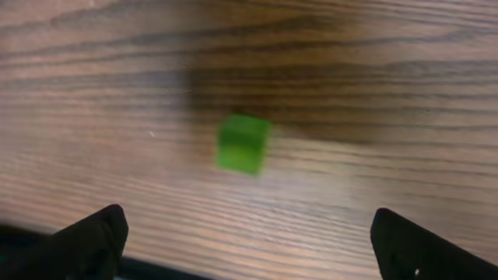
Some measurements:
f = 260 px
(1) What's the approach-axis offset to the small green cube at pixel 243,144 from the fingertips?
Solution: 1.9 in
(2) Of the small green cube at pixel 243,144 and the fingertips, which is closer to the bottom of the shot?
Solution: the fingertips
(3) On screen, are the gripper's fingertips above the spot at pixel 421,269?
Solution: yes
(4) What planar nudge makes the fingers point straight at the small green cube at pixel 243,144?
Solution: left by 0.1 in, up by 0.3 in
